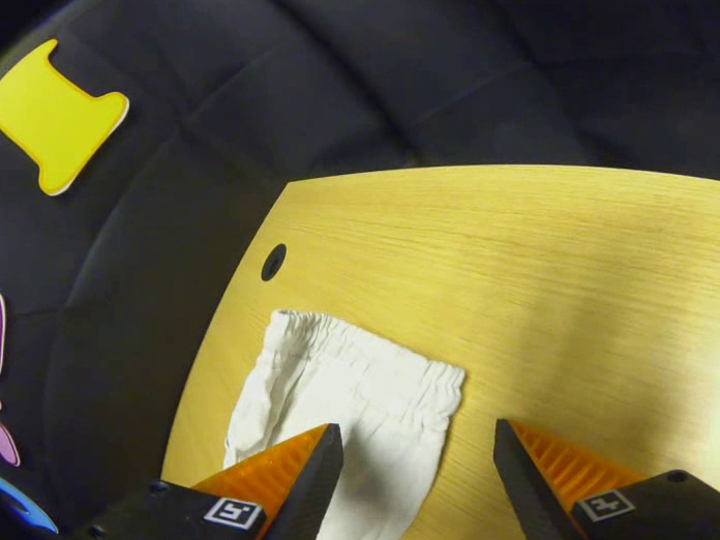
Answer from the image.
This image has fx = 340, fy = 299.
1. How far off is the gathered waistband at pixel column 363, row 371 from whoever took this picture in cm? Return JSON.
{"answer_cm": 19.2}
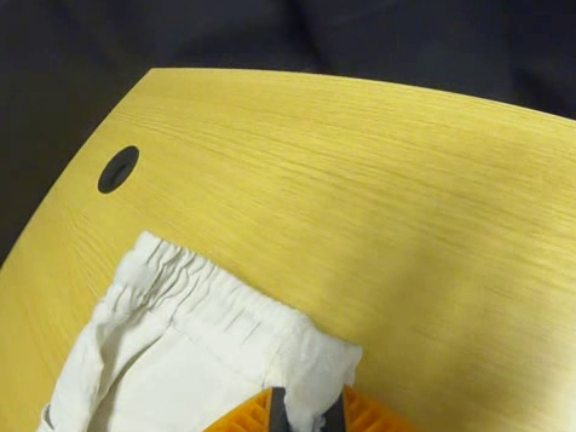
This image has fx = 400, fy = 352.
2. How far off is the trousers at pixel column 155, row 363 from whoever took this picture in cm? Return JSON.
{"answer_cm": 18.4}
